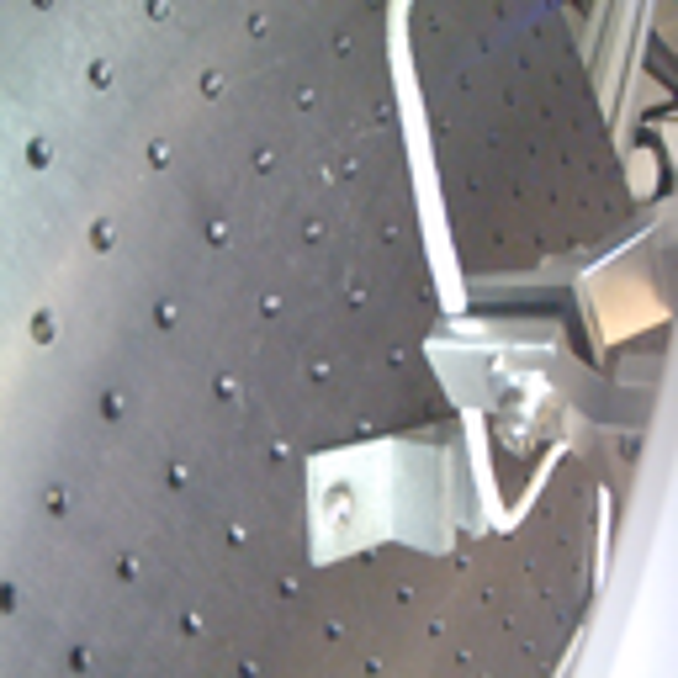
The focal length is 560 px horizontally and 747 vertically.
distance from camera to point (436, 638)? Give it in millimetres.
Maybe 213 millimetres.
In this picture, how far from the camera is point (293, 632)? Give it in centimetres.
Point (293, 632) sits about 17.3 centimetres away.
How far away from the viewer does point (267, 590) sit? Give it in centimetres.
Maybe 16.8 centimetres.
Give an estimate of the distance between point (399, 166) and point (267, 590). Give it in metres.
Approximately 0.122 metres.
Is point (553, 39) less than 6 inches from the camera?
nope
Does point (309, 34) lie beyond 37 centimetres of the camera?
nope
